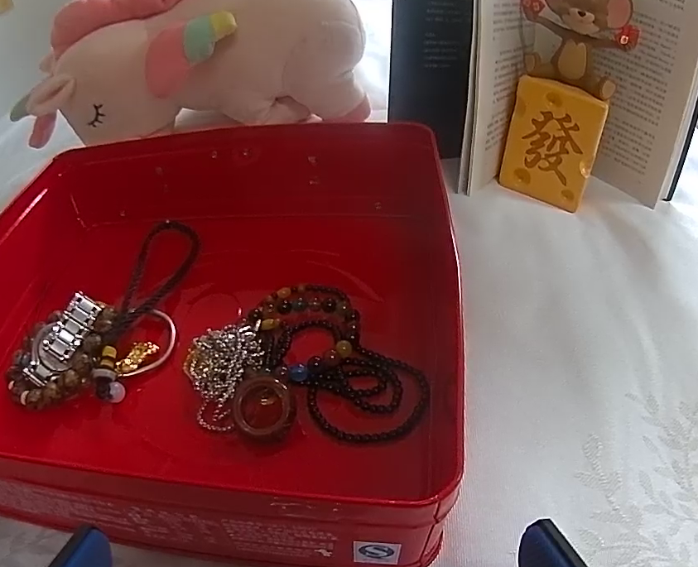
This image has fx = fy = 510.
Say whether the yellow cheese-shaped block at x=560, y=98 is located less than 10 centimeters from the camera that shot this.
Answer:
nope
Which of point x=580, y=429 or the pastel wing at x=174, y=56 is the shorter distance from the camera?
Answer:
point x=580, y=429
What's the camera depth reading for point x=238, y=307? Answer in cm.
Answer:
27.3 centimeters
